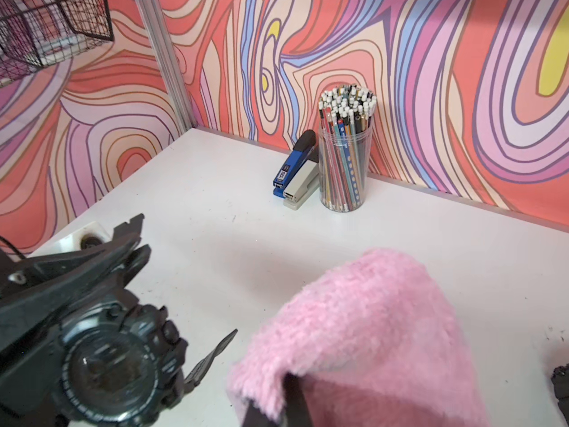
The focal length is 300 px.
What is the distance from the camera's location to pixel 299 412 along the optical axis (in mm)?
68

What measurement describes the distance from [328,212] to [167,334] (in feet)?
1.473

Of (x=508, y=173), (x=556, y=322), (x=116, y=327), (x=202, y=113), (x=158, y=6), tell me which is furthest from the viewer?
(x=202, y=113)

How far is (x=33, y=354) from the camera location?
136mm

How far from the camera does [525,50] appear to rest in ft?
1.344

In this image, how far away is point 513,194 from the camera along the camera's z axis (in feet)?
1.732

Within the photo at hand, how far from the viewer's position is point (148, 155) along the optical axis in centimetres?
78.5

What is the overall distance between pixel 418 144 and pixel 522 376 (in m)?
0.365

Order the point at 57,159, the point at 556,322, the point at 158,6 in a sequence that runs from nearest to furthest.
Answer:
1. the point at 556,322
2. the point at 57,159
3. the point at 158,6

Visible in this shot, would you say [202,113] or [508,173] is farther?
[202,113]

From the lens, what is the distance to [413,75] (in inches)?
19.59

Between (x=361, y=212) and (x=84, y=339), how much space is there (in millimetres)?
483

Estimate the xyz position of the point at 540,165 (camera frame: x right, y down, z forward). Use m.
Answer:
(0.409, -0.071, 0.481)

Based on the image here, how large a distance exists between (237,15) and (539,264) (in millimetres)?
659

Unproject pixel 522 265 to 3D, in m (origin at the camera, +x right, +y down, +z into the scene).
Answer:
(0.354, 0.072, 0.448)

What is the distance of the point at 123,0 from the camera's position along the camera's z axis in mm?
633

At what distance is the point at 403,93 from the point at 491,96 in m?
0.130

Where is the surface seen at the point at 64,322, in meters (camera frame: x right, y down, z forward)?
(-0.095, 0.044, 0.130)

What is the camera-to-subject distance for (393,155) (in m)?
0.601

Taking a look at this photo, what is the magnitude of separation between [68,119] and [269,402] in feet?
2.394

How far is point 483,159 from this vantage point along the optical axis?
520 millimetres

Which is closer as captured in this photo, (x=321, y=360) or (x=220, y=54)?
(x=321, y=360)

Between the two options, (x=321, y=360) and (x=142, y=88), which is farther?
(x=142, y=88)
